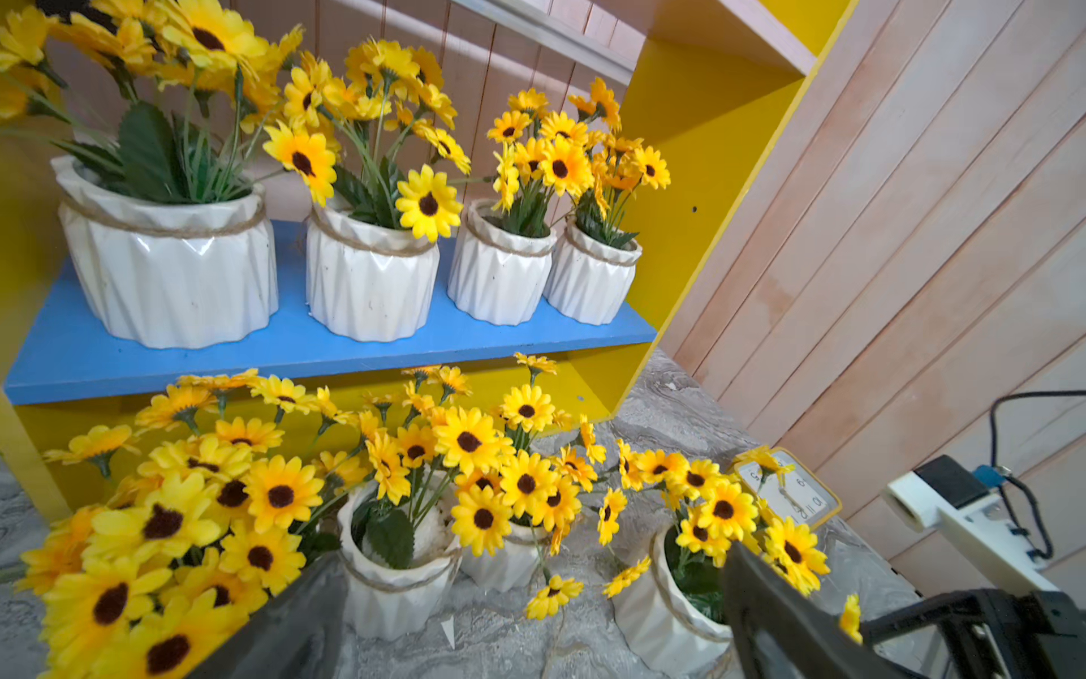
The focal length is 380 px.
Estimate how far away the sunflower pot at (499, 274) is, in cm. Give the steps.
True size ≈ 8.3 cm
Edge pixels: (455, 251), (545, 282)
Size in the image = √((545 − 455)² + (282 − 251)²) = 95 px
Distance from the camera = focal length × true size / size in the image = 380 × 8.3 / 95 = 33.2 cm
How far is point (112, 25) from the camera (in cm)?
19.2
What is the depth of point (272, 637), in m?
0.064
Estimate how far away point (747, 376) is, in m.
0.698
